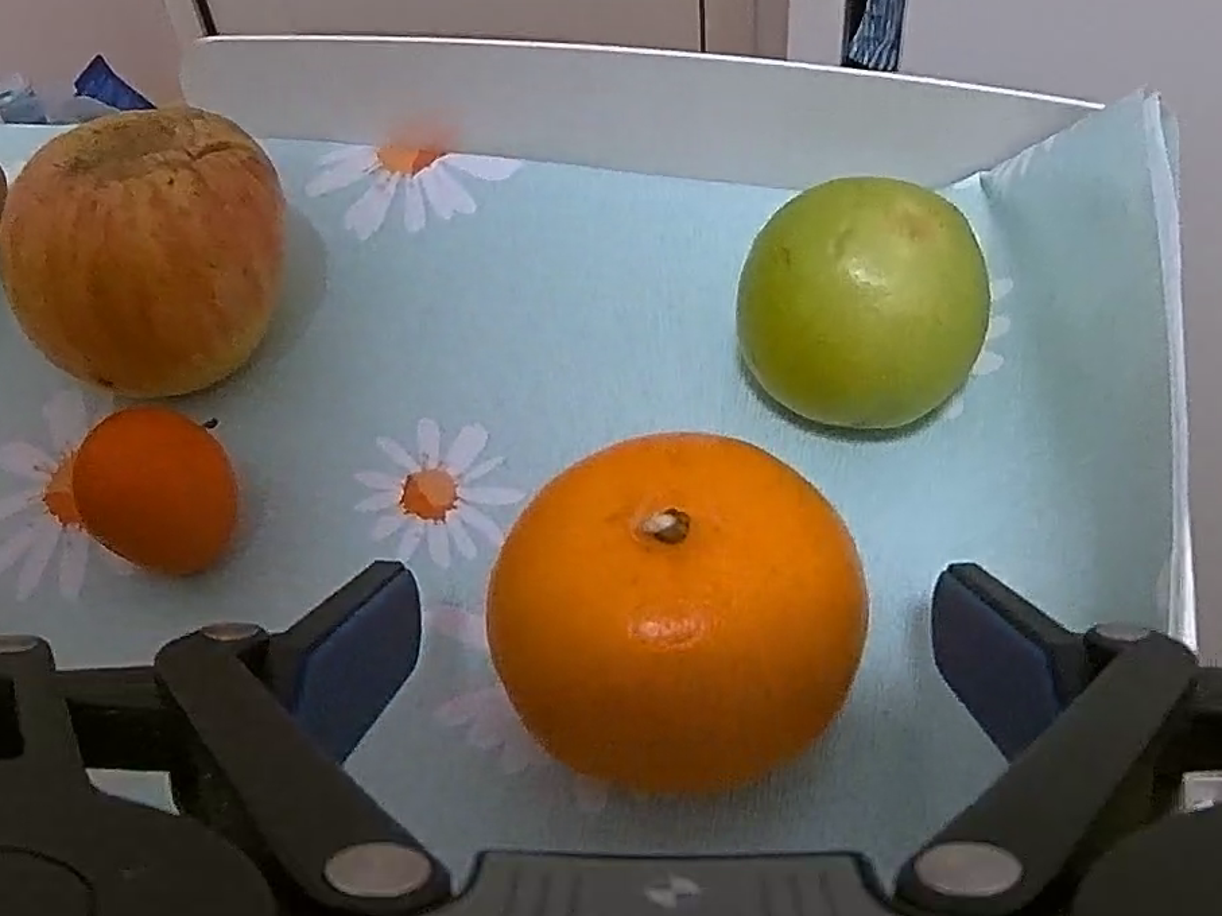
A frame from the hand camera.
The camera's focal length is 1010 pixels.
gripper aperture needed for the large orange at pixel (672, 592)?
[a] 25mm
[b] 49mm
[b]
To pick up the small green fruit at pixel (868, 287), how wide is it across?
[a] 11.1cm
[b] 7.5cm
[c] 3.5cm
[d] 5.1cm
[d]
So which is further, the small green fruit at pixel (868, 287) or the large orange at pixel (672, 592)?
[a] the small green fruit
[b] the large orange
[a]
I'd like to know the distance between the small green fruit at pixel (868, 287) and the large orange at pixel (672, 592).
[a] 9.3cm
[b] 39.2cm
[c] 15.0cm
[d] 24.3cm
[a]
